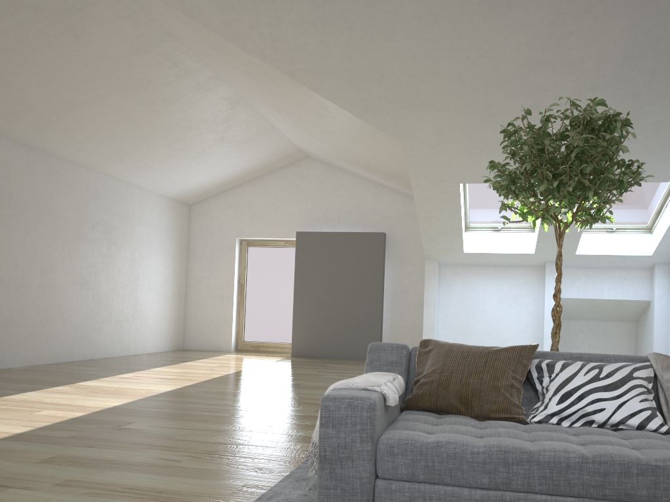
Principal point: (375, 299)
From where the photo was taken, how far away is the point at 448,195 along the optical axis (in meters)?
7.50

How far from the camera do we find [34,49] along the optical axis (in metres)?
5.64

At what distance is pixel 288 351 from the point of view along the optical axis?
1089 cm

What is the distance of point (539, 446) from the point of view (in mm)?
1948

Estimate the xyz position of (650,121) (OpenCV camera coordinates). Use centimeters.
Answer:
(279, -181, 589)

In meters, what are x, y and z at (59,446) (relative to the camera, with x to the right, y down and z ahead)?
(-1.82, 0.85, 3.35)

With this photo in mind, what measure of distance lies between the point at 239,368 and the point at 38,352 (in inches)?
100

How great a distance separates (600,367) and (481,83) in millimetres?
3991

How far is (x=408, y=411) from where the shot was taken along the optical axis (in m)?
2.55

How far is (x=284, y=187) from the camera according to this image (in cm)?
1081

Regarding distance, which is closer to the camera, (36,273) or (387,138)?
(387,138)

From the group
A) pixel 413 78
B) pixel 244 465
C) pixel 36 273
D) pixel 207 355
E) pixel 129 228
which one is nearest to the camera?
pixel 244 465

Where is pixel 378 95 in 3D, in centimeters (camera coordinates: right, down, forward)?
(3, -209, 595)

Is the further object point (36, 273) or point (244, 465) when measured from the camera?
point (36, 273)

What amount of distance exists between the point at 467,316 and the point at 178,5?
5955 mm

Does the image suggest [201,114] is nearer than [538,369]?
No

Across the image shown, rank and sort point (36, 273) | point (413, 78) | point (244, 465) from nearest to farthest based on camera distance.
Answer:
point (244, 465), point (413, 78), point (36, 273)

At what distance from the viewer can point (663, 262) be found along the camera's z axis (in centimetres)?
854

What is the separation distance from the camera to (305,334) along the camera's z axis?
1032cm

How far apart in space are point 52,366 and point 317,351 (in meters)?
4.21

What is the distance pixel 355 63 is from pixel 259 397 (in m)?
3.32

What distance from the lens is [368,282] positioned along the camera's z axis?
399 inches

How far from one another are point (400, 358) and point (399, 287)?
7.56 meters
